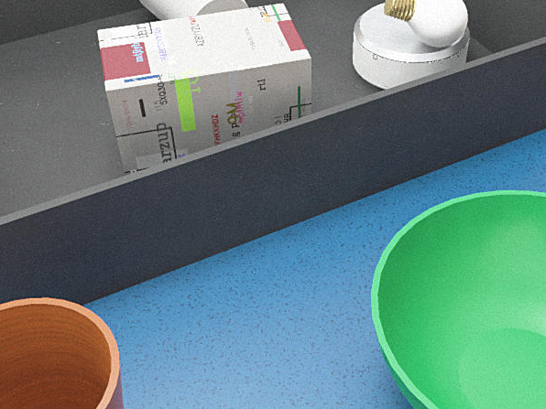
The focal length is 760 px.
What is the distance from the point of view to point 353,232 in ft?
1.503

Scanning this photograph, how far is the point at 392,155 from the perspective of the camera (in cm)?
46.7

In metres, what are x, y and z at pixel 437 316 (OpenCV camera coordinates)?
(0.086, 0.058, 0.393)

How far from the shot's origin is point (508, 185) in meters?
0.483

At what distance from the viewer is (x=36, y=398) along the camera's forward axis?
1.112ft

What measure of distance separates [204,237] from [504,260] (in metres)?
0.167

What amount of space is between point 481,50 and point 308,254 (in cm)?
25.5

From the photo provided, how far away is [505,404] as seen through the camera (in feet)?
1.195

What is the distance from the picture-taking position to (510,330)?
0.396 m

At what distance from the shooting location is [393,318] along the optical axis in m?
0.368

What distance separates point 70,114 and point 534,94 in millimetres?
323

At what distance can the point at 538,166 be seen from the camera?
49.5 cm

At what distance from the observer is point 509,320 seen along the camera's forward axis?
39.9 centimetres

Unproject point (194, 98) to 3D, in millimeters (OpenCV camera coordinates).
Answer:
(-45, -61, 441)

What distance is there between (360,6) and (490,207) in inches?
12.20

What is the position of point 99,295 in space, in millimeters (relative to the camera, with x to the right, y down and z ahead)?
(-97, 51, 426)

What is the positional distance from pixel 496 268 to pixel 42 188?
286 mm

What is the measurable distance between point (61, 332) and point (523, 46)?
32.1 centimetres
